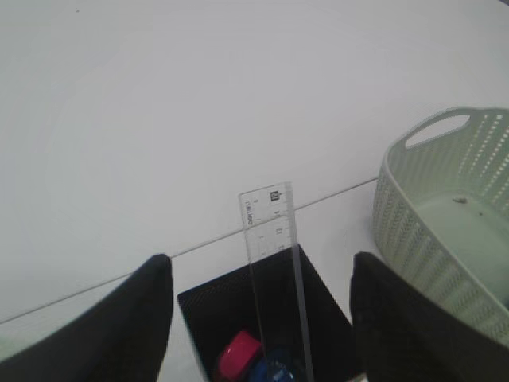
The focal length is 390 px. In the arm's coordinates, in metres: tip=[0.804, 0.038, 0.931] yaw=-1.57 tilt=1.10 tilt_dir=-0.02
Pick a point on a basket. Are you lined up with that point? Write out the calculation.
Basket: pixel (441, 211)
Where the gripper would land if lowered vertically: (249, 374)
Gap right in the image ≈ 0.176 m
Gap up in the image ≈ 0.166 m
Image right, in the arm's axes = (cos(yaw), sin(yaw)) = (cos(-1.57), sin(-1.57)) = (0.001, -1.000)
Image up, in the arm's axes = (-sin(yaw), cos(yaw)) = (1.000, 0.001)
Move = gap right × image right + gap up × image up = 0.176 × (0.001, -1.000) + 0.166 × (1.000, 0.001) = (0.166, -0.176) m
Goal = tip + move = (0.804, 0.038) + (0.166, -0.176) = (0.970, -0.138) m
Distance to move = √(0.166² + (-0.176)²) = 0.242 m
Lined up (within 0.02 m)? 0.242 ≥ 0.02, so no
